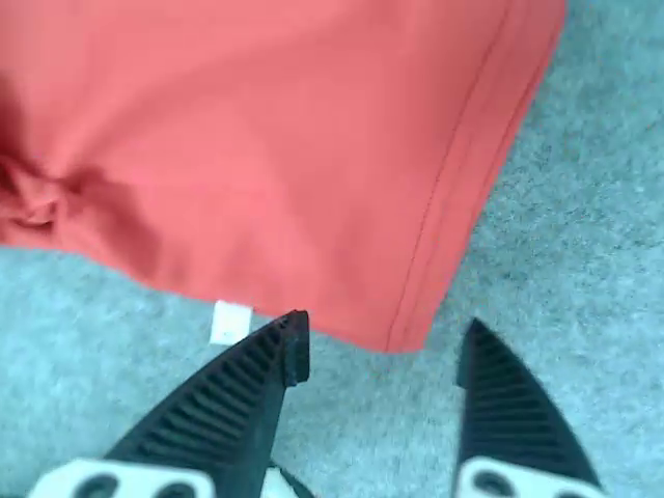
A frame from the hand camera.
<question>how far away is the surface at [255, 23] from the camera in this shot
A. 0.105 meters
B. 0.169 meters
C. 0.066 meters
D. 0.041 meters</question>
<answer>B. 0.169 meters</answer>
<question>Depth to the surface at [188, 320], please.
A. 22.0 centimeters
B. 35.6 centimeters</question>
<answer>A. 22.0 centimeters</answer>
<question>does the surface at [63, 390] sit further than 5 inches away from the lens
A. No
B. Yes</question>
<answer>B. Yes</answer>
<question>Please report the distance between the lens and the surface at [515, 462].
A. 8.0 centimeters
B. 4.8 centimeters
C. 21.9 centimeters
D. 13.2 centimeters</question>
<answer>A. 8.0 centimeters</answer>
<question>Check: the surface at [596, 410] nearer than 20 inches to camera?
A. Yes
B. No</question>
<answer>A. Yes</answer>
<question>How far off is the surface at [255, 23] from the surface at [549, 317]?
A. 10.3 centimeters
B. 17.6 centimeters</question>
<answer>B. 17.6 centimeters</answer>
